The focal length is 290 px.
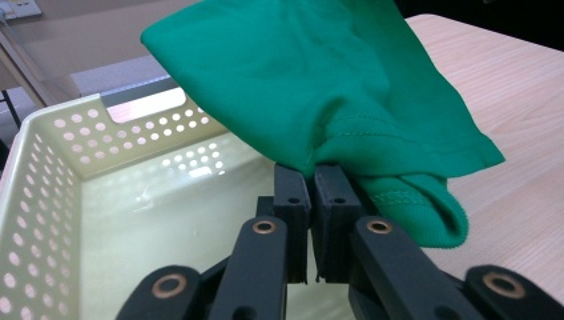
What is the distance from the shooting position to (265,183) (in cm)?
29.4

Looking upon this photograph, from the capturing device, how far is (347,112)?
12.4 cm

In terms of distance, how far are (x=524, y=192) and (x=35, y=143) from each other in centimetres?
44.3

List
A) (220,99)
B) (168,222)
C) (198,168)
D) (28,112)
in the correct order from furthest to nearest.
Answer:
(28,112) → (198,168) → (168,222) → (220,99)

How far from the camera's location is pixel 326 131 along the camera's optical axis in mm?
117

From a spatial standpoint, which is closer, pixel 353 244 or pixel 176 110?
pixel 353 244

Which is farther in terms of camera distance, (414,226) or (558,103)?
(558,103)

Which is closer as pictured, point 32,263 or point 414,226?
point 414,226

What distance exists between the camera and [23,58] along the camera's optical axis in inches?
49.46

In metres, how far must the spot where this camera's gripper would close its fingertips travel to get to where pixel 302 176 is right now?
0.014

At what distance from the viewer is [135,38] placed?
1.413m

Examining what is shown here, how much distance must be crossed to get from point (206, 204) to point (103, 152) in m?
0.135

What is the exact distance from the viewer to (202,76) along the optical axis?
0.152m

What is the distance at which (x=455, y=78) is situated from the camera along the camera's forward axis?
416 millimetres

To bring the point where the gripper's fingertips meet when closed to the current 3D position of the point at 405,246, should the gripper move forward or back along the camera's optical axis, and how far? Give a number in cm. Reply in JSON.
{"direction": "back", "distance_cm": 4.9}

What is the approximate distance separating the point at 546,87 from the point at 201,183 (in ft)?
1.501

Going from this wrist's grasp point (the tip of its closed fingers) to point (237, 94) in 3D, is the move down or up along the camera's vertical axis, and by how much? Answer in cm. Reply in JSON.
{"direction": "up", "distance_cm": 4.0}

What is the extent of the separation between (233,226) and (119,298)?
0.333ft

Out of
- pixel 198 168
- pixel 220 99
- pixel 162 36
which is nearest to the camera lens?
pixel 220 99

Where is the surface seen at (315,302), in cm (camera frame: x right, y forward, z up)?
(2.5, 20.5, -10.1)

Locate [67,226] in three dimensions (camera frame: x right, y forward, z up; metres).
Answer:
(-0.183, 0.244, -0.056)

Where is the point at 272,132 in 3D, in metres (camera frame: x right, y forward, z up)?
(-0.004, 0.121, 0.012)

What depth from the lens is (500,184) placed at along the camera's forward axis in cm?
27.1

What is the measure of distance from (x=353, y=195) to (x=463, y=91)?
395mm

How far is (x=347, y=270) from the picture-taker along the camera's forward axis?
0.081 metres

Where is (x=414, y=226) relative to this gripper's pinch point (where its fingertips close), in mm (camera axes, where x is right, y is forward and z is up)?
(33, -21, -14)

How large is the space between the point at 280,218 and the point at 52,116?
0.965 feet
